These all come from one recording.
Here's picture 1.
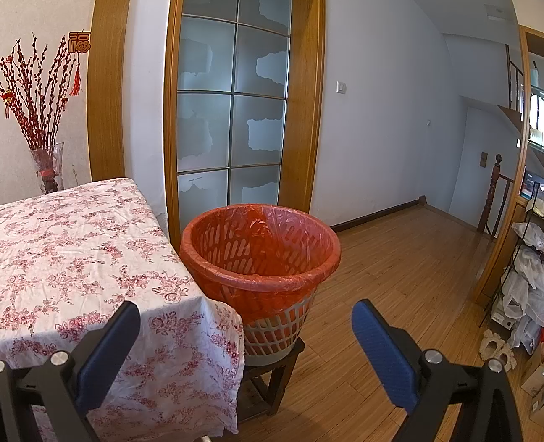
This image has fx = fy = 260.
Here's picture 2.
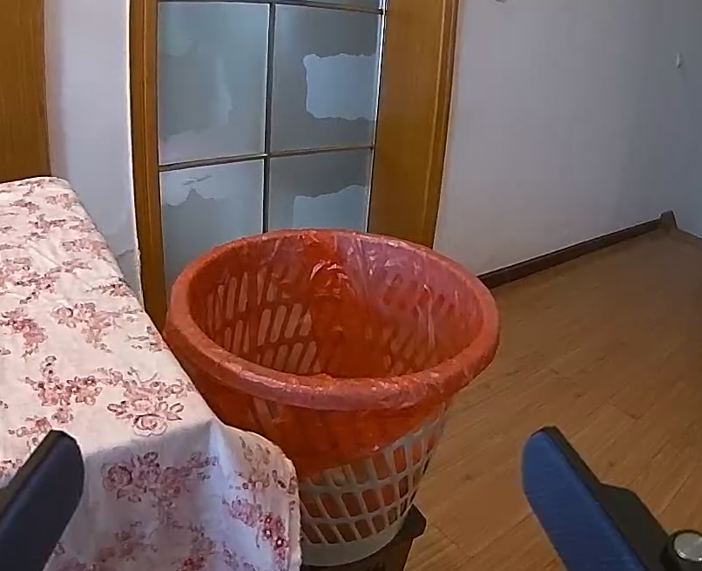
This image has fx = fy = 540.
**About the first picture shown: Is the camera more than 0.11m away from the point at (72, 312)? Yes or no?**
yes

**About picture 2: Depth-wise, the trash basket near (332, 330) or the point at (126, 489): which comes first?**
the point at (126, 489)

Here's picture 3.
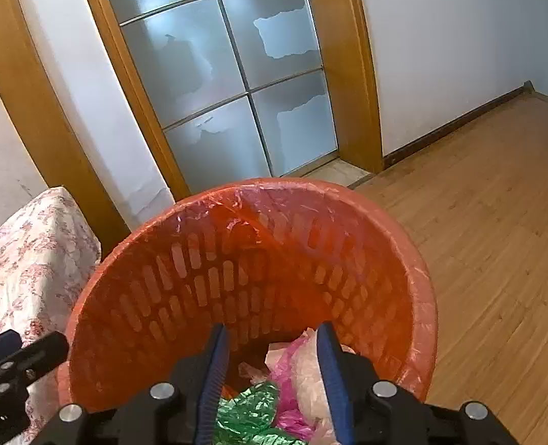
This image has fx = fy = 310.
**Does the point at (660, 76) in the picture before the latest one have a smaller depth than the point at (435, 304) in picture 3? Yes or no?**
no

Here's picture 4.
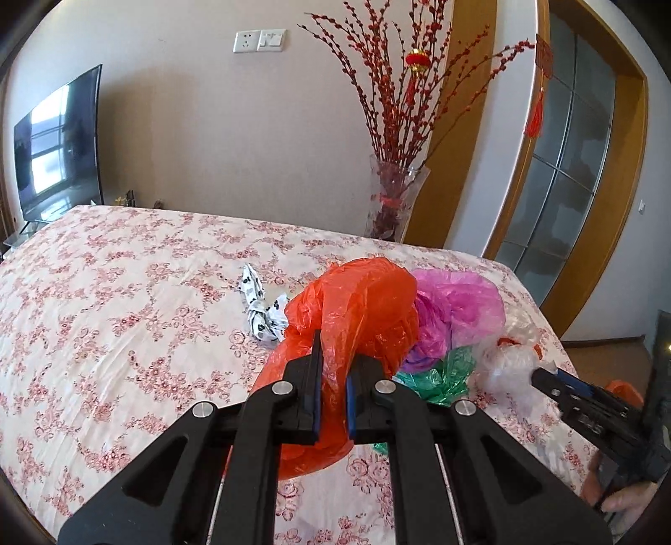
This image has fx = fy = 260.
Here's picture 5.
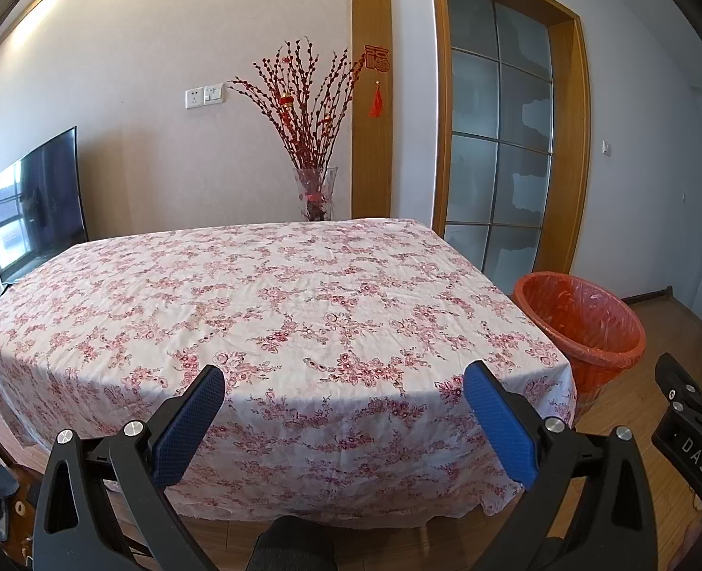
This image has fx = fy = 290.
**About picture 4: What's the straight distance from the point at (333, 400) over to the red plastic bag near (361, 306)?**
around 0.04m

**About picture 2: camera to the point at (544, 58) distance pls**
around 1.97m

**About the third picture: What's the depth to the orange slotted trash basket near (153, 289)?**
around 0.30m

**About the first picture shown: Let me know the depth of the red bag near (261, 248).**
around 0.61m

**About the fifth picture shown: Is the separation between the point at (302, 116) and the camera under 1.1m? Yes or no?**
yes

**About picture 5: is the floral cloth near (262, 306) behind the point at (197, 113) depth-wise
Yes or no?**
no

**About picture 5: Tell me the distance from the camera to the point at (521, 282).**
around 0.47m

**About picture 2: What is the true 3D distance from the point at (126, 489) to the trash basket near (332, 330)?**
around 0.37m

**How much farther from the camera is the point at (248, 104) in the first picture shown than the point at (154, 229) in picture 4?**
1.24m

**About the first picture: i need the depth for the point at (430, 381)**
around 0.06m

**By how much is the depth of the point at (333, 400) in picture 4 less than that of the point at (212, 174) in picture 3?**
1.41m

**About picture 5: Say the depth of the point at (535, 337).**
around 0.31m

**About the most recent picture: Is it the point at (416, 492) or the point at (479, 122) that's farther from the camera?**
the point at (479, 122)

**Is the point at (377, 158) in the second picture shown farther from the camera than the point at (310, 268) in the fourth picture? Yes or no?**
yes

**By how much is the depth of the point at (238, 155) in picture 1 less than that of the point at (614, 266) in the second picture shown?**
0.99m

